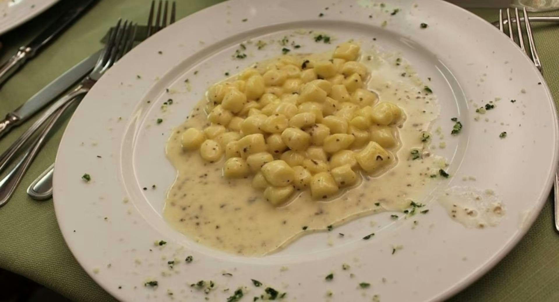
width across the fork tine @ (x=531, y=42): 0.003m.
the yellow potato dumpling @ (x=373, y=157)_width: 0.017m.
